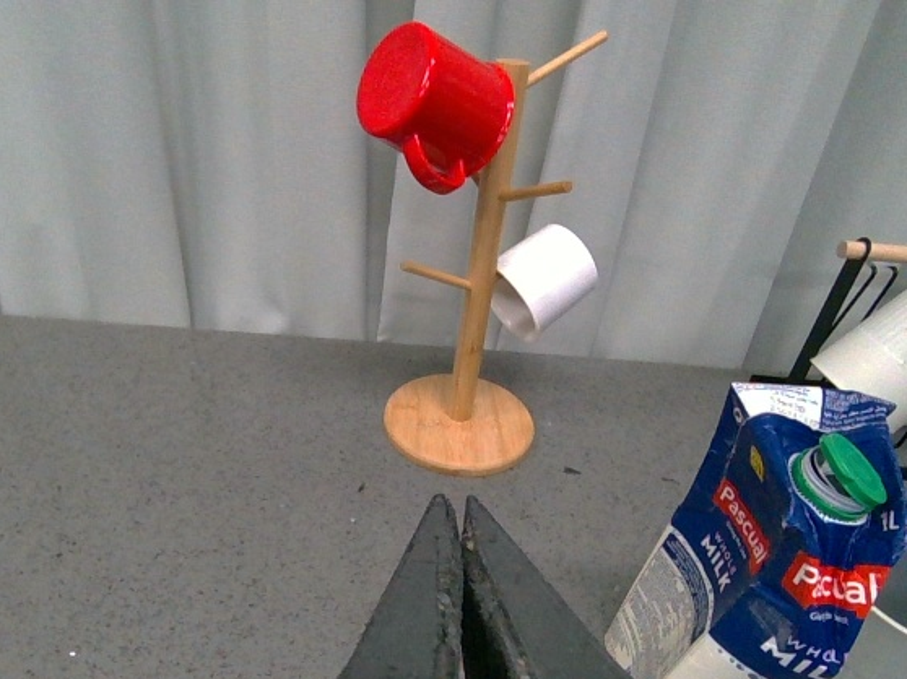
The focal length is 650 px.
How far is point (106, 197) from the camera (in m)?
0.603
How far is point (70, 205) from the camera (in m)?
0.610
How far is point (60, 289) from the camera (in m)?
0.663
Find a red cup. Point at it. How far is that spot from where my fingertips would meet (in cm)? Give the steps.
Where the fingertips would meet: at (452, 518), depth ~ 10.2 cm
Red cup: at (436, 101), depth ~ 36.3 cm
Forward = object depth - fingertip depth = 36.3 - 10.2 = 26.1 cm
Right of the fingertips ~ 1.8 cm
Down from the fingertips ~ -18.6 cm
Total distance = sqrt(forward**2 + right**2 + down**2) = sqrt(26.1**2 + 1.8**2 + (-18.6)**2) = 32.1 cm
